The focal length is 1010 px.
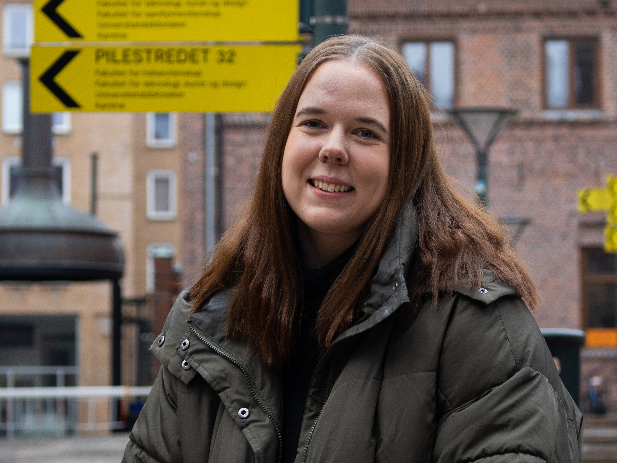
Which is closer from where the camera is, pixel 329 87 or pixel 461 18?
pixel 329 87

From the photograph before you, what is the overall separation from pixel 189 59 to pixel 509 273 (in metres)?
3.11

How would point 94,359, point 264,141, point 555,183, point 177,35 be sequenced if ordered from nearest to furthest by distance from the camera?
point 264,141, point 177,35, point 555,183, point 94,359

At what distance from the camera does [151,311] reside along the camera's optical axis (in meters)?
25.1

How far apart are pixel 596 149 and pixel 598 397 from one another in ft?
17.4

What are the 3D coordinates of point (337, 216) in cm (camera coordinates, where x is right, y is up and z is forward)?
(6, 3, 201)

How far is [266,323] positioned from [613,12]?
68.6 feet

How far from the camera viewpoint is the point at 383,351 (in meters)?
1.87

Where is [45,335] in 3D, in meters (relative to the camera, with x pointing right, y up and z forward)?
(-8.25, -3.27, 32.00)

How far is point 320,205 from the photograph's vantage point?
2.02 meters

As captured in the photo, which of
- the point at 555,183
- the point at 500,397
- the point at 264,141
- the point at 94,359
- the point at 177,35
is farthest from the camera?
the point at 94,359

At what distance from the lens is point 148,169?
33.6 metres

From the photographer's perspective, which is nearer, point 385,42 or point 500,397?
point 500,397

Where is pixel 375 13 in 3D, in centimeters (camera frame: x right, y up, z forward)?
(144, 467, 2167)

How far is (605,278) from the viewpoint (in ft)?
69.5

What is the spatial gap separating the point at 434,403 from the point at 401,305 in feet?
0.62

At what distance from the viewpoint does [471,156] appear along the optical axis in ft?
71.1

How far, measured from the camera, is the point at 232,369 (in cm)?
204

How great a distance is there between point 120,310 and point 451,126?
6898 millimetres

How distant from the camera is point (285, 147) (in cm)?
210

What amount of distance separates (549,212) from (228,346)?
1990 centimetres

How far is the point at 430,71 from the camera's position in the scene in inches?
862

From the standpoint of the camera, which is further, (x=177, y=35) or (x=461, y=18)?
(x=461, y=18)
